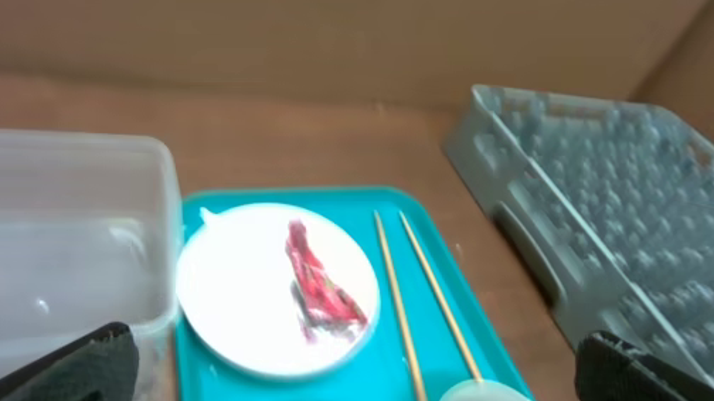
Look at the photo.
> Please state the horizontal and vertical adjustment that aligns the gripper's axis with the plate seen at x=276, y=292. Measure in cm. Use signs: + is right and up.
[-7.7, -21.0]
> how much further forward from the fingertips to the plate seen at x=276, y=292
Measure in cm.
27.5
